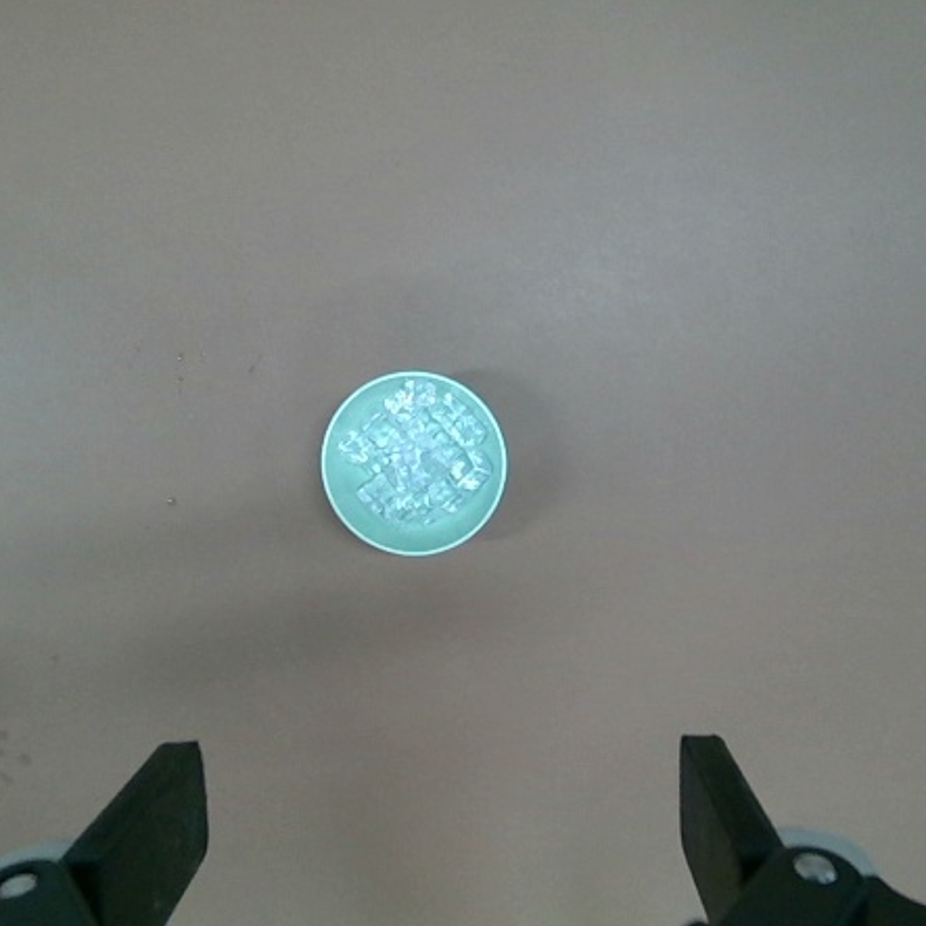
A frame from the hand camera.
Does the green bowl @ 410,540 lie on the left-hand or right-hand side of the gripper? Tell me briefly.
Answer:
Looks like left.
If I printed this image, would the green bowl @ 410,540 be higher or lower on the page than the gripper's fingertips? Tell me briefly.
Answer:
The green bowl @ 410,540 is higher in the image.
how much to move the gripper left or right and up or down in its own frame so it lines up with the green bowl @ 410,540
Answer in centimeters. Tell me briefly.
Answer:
Go 4.9 cm left and 5.3 cm down.
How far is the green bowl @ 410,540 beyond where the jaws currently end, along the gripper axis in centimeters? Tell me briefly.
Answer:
Approximately 44.3 cm.
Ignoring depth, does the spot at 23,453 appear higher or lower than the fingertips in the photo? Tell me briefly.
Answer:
The spot at 23,453 is higher in the photo.
